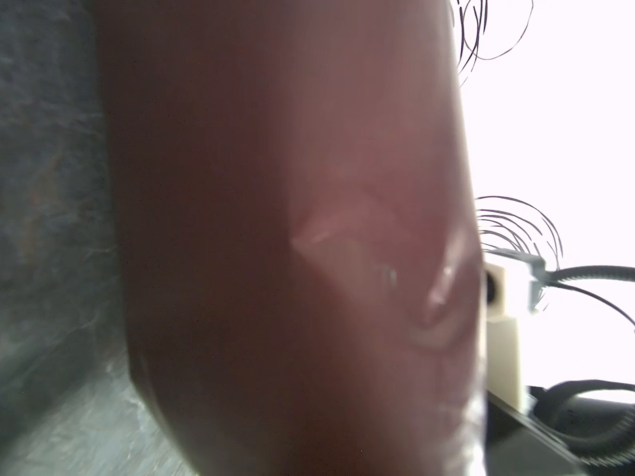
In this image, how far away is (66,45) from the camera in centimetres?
7.1

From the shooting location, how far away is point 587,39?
1.500 ft

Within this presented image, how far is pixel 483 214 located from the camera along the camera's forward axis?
1.889 ft

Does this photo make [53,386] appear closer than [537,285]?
Yes

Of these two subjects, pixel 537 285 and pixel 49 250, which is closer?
pixel 49 250

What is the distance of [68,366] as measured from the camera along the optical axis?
76mm

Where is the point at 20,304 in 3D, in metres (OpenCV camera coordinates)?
(-0.070, 0.015, 0.066)

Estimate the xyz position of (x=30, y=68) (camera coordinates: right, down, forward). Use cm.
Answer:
(-6.6, -3.7, 6.5)

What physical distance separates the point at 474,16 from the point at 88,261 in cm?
69.5

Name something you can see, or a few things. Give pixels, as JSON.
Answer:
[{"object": "paper", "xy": [281, 206]}]

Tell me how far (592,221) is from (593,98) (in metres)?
0.221

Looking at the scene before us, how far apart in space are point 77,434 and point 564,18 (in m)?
0.767

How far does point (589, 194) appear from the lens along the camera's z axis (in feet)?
1.666

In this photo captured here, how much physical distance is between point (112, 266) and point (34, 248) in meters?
0.019

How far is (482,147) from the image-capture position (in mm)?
548

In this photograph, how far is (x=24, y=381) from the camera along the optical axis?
68 millimetres

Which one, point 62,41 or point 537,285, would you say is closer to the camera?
point 62,41

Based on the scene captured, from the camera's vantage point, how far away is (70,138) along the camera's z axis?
0.239ft
